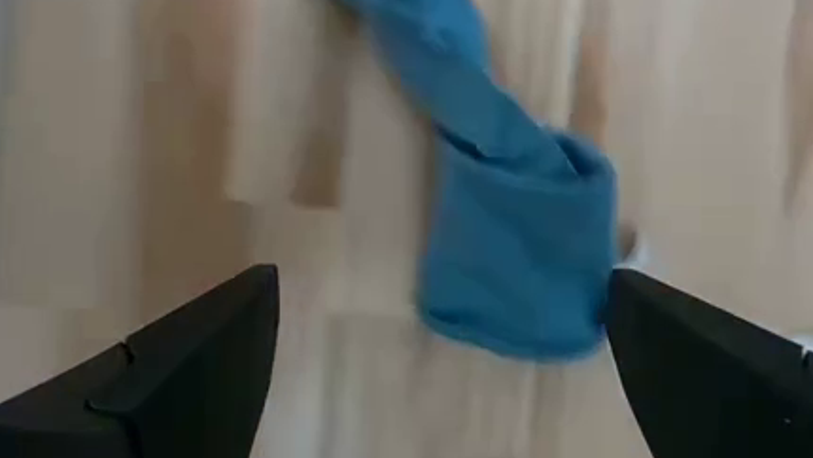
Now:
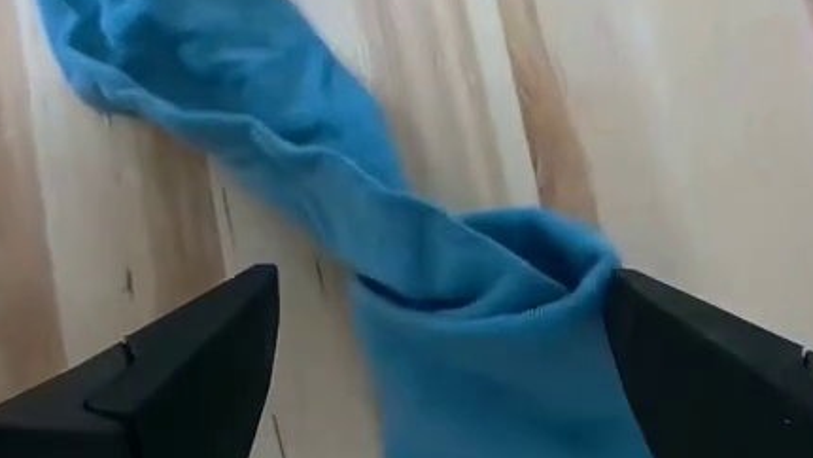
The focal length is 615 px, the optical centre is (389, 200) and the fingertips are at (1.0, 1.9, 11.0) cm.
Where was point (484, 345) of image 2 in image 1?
[524, 197]
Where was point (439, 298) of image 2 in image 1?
[503, 160]
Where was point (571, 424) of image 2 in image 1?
[558, 267]
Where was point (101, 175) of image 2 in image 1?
[292, 24]
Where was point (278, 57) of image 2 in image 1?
out of view
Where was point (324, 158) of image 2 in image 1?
[455, 52]
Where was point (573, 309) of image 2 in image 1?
[584, 192]
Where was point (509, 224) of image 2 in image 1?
[552, 132]
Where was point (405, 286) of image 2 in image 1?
[485, 147]
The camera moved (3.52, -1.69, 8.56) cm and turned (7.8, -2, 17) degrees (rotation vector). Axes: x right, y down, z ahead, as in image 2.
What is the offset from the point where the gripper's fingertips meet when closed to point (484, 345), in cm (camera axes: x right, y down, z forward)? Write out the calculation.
Same point in image 1: (524, 197)
Lens distortion: small
Corrected for the turn = (524, 197) rotated by (-7.8, 2, -17) degrees = (553, 237)
Shift in y = 237 − 345 = -108 px
Pixels from centre = 237 − 200 = 37 px
Depth = (focal length × move down − pixels from centre × move ahead) ÷ shift = (615 × (-1.69) − 37 × 8.56) ÷ (-108) = (-1039.35 − 316.72) ÷ (-108) = -1356.07 ÷ (-108) = 12.6 cm
Right of the camera = (x − centre x) × depth ÷ focal length = (484 − 389) × 12.6 ÷ 615 = 1.9 cm
Down from the camera = (y − centre y) × depth ÷ focal length = (345 − 200) × 12.6 ÷ 615 = 3.0 cm
Offset = (right, down, depth) − fingertips = (1.9, 3.0, 12.6) − (1.0, 1.9, 11.0) = (0.9, 1.1, 1.6) cm
Is that point where the fingertips would close? maybe
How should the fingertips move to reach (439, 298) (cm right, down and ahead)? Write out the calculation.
Same point in image 1: (503, 160)
Lens distortion: small
Corrected for the turn = (503, 160) rotated by (-7.8, 2, -17) degrees = (520, 208)
Shift in y = 208 − 298 = -90 px
Pixels from centre = 208 − 200 = 8 px
Depth = (focal length × move down − pixels from centre × move ahead) ÷ shift = (615 × (-1.69) − 8 × 8.56) ÷ (-90) = (-1039.35 − 68.48) ÷ (-90) = -1107.83 ÷ (-90) = 12.3 cm
Right of the camera = (x − centre x) × depth ÷ focal length = (439 − 389) × 12.3 ÷ 615 = 1.0 cm
Down from the camera = (y − centre y) × depth ÷ focal length = (298 − 200) × 12.3 ÷ 615 = 2.0 cm
Offset = (right, down, depth) − fingertips = (1.0, 2.0, 12.3) − (1.0, 1.9, 11.0) = (0.0, 0.1, 1.3) cm
Is that point where the fingertips would close? maybe
